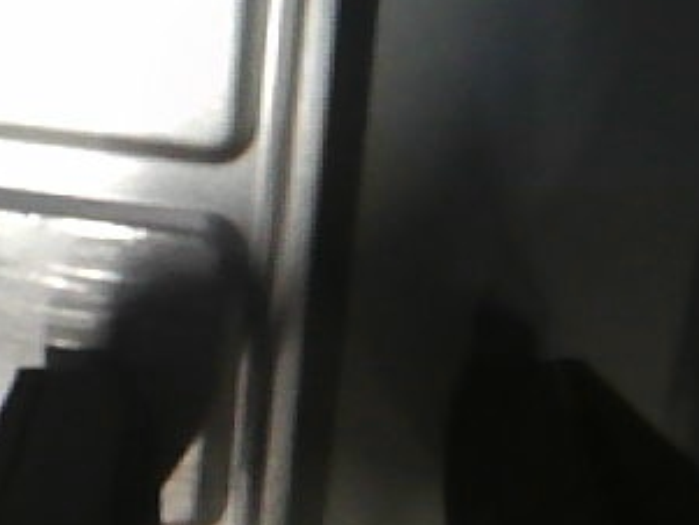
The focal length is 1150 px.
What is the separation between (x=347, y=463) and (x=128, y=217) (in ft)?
0.12

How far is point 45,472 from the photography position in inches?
3.72

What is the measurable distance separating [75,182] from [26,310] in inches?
0.59

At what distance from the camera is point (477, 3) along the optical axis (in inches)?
4.24

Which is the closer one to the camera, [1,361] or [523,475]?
[523,475]

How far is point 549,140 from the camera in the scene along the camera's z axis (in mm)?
114

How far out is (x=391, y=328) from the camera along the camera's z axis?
4.75 inches

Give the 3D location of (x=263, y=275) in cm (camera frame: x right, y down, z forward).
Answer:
(-0.9, 0.1, 11.5)

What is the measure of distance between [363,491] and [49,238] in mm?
44

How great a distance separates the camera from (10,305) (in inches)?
4.65

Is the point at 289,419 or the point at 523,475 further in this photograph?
the point at 289,419

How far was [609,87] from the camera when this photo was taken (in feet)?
0.37

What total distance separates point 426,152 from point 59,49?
0.04 meters

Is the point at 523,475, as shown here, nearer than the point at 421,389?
Yes

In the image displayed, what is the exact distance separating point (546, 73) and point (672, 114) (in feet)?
0.04

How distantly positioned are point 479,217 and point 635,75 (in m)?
0.02

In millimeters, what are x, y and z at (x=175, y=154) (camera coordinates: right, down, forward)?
(-17, -11, 111)

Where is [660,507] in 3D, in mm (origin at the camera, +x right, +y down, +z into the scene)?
(22, 18, 88)

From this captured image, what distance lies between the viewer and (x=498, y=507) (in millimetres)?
100

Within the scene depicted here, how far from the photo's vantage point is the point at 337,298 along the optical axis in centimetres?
12.0

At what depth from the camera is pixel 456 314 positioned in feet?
0.40
